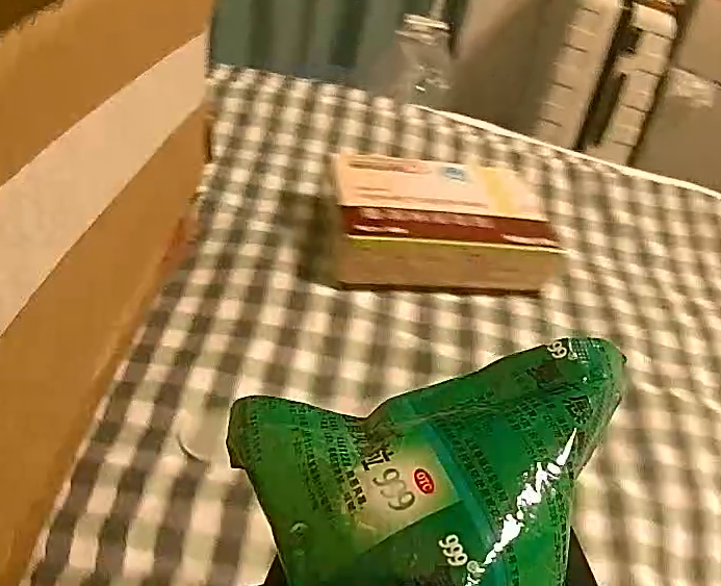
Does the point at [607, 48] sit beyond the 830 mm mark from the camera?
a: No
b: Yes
b: Yes
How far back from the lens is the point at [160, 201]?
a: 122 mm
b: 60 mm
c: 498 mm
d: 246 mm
d: 246 mm
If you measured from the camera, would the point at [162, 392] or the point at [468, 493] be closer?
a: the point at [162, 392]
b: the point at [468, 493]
b: the point at [468, 493]
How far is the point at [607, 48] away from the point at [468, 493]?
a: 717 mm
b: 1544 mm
b: 1544 mm
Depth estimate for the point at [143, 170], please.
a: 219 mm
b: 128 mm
a: 219 mm
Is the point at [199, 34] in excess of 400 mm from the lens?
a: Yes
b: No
b: No
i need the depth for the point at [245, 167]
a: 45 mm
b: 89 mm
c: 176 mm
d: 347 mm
d: 347 mm
